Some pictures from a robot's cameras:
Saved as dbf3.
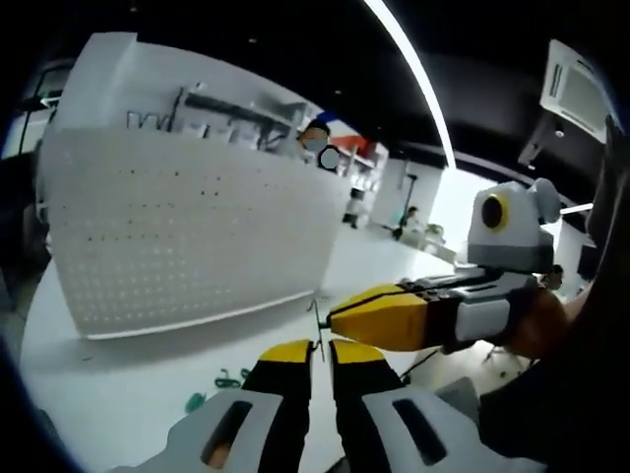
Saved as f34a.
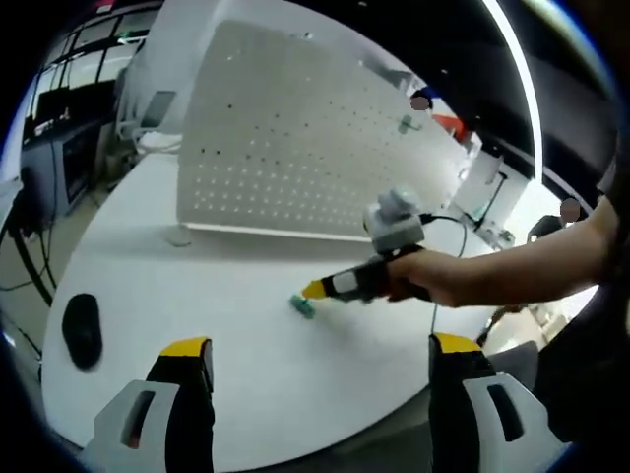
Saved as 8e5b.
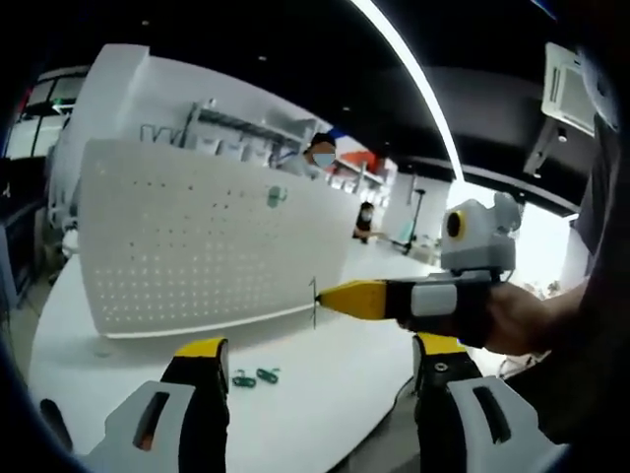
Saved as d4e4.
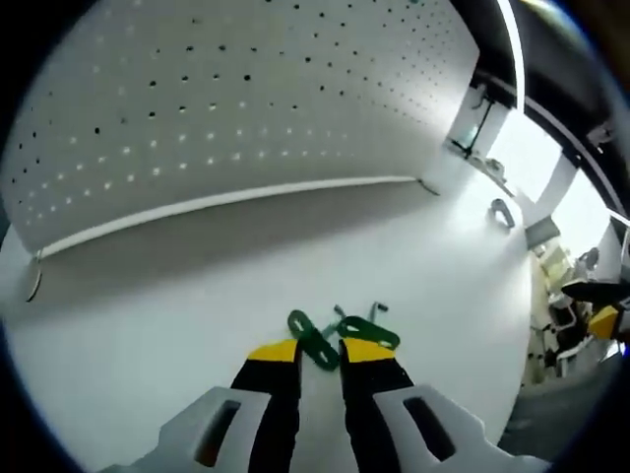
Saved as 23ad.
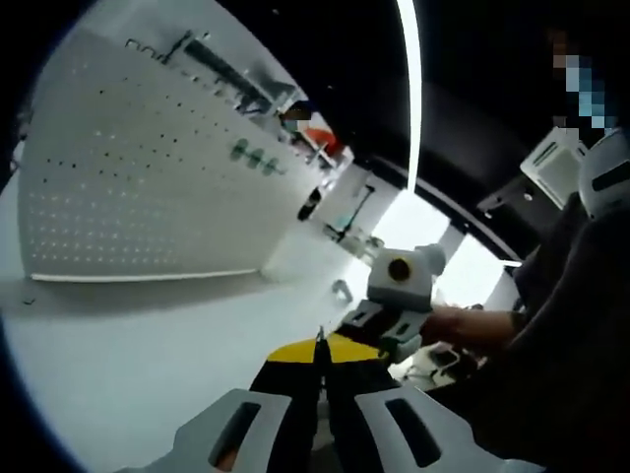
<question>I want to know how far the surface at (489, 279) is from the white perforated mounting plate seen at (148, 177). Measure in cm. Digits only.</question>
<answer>607</answer>
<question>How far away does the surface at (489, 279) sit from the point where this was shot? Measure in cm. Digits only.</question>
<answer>396</answer>
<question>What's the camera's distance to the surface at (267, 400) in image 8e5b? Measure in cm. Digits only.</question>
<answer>27</answer>
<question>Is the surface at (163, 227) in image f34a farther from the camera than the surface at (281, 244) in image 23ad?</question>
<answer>Nope.</answer>
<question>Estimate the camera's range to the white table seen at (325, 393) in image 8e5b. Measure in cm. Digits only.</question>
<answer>32</answer>
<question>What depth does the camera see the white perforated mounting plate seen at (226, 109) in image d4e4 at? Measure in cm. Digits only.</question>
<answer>14</answer>
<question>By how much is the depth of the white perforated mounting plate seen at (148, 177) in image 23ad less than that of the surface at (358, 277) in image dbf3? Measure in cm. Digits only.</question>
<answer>65</answer>
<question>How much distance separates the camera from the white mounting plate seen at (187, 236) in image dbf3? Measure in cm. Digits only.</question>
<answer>31</answer>
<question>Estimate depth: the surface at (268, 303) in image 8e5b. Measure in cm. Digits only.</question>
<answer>52</answer>
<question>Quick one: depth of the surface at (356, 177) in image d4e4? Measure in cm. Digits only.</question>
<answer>30</answer>
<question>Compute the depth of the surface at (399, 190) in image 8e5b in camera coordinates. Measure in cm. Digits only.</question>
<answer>518</answer>
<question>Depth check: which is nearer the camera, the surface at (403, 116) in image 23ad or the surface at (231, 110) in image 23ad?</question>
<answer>surface at (231, 110) in image 23ad</answer>
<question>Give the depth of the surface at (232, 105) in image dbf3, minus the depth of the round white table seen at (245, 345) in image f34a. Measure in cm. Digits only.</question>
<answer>167</answer>
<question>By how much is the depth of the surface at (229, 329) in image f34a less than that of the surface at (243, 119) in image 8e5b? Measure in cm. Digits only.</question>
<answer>178</answer>
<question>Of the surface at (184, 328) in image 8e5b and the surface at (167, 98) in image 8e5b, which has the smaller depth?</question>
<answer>surface at (184, 328) in image 8e5b</answer>
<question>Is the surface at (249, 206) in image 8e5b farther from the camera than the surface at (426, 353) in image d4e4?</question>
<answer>Yep.</answer>
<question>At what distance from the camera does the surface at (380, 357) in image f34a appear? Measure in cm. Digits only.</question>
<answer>27</answer>
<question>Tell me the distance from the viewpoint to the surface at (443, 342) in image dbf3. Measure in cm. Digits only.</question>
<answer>8</answer>
